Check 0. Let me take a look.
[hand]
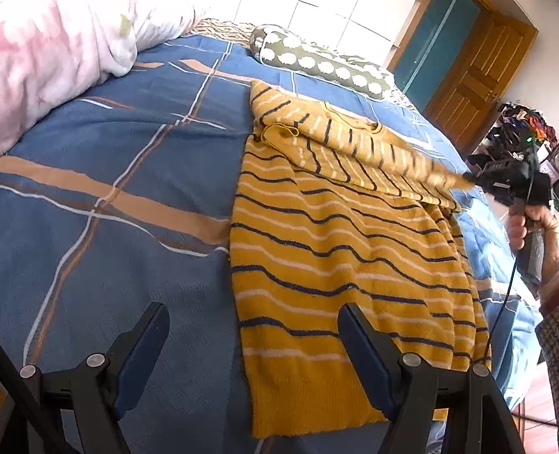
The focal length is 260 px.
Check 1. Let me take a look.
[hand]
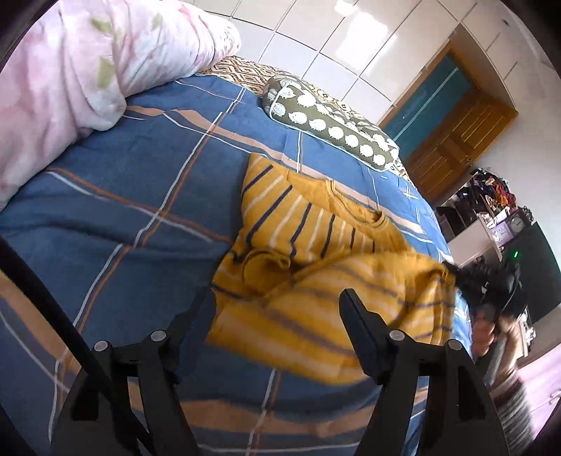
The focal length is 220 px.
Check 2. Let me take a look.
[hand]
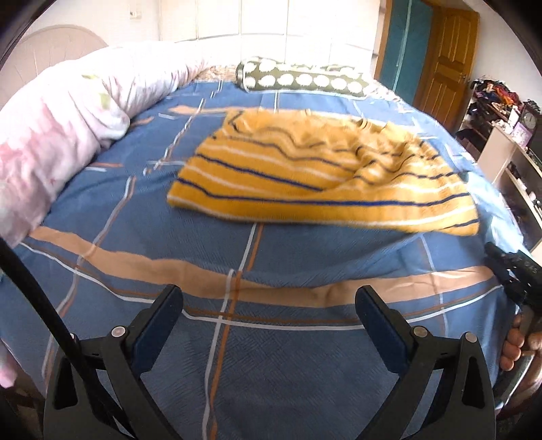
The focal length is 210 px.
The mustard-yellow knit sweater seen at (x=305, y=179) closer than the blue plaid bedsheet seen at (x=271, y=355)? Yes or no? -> No.
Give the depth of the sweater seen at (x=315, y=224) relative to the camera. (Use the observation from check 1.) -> 28.9 cm.
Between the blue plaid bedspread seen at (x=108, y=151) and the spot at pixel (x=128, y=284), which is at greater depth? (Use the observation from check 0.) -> The blue plaid bedspread seen at (x=108, y=151).
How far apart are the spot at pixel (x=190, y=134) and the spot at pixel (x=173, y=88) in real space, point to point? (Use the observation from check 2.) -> 36.4 cm.
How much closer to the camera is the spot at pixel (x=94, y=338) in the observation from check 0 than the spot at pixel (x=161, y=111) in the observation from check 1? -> 17.4 cm.
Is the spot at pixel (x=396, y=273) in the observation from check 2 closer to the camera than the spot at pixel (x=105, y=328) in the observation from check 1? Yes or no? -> No.
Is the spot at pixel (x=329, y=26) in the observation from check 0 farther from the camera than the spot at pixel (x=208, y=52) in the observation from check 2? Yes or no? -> Yes.
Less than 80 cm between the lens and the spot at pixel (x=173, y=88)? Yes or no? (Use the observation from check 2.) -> Yes.
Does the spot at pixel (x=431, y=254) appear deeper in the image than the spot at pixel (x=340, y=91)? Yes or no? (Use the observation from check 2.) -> No.
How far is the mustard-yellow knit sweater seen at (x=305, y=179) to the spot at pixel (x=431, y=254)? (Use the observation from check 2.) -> 17.3 cm.
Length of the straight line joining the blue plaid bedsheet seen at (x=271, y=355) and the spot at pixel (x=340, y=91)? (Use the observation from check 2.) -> 65.0 cm.
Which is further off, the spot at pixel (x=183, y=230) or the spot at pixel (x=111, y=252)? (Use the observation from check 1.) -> The spot at pixel (x=183, y=230).
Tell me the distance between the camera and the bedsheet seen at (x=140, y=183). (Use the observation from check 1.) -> 21.0 cm.
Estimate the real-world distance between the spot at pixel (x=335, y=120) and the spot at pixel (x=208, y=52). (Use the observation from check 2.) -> 96.9 cm.
